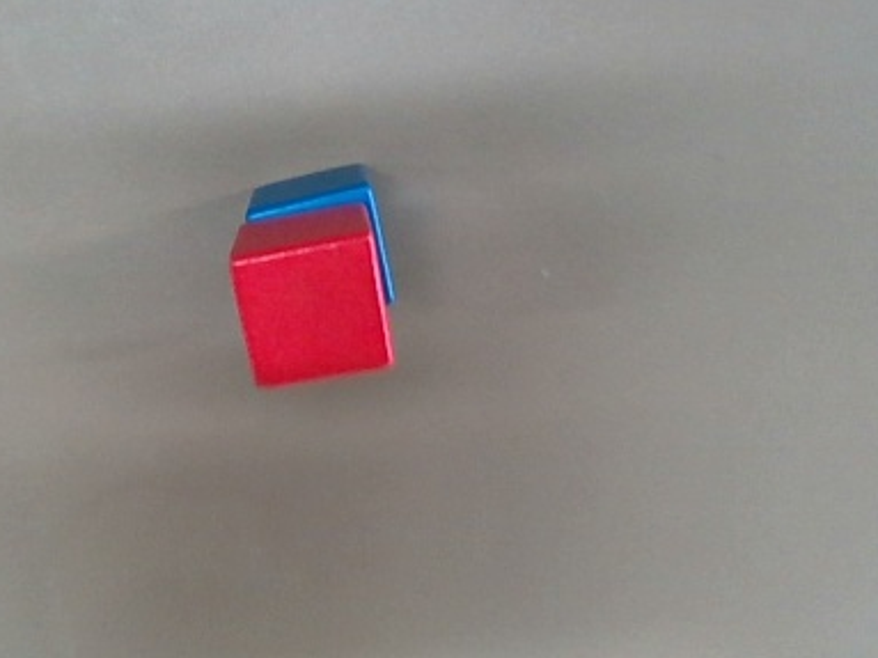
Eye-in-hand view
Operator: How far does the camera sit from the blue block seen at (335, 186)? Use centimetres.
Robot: About 34.9 cm
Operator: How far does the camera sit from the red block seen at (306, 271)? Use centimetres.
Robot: About 29.9 cm
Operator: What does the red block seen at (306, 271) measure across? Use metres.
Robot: About 0.049 m
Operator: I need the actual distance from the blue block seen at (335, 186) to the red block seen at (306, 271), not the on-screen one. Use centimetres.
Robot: About 6.5 cm
